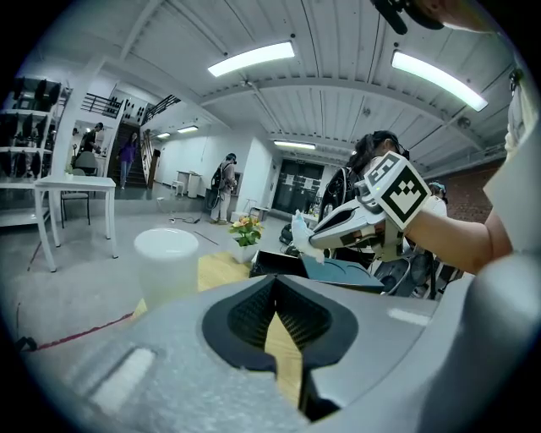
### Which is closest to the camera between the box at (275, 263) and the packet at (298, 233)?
the packet

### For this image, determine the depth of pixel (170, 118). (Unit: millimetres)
about 3081 mm

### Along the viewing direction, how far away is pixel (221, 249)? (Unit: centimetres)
about 181.0 cm

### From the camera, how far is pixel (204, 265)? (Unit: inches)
about 12.6 in

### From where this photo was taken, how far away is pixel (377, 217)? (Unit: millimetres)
about 143 mm

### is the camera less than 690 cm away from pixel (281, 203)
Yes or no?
yes

